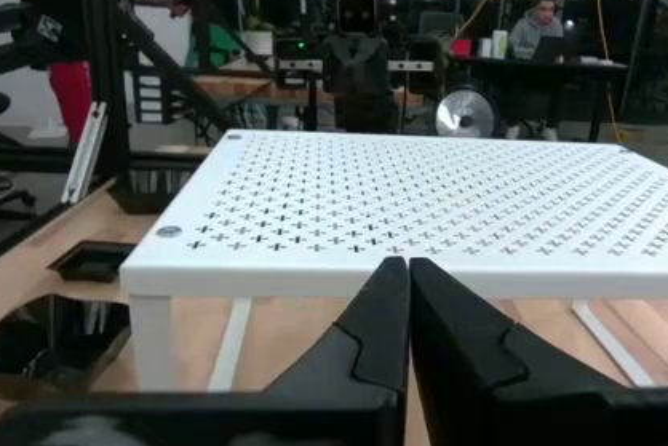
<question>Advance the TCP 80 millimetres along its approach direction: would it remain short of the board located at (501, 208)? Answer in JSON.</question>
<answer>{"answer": true}</answer>
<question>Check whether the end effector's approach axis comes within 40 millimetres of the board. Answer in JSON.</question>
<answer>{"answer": false}</answer>
